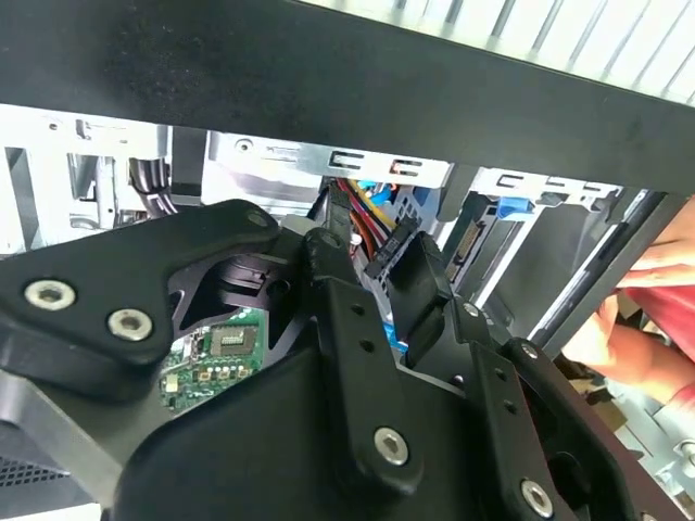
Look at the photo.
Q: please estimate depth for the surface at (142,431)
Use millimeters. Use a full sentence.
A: The surface at (142,431) is at a depth of 62 mm.
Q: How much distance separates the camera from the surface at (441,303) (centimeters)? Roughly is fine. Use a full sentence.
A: The surface at (441,303) is at a depth of 13 cm.
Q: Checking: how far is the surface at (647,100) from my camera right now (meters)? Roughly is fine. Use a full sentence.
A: The range from the camera to the surface at (647,100) is 0.15 m.
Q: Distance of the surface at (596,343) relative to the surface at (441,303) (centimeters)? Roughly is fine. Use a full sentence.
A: The distance separating the surface at (441,303) and the surface at (596,343) is roughly 51 cm.
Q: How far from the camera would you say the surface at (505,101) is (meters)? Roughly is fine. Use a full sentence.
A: In camera coordinates, the surface at (505,101) has a depth of 0.14 m.
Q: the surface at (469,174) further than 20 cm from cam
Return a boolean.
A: False
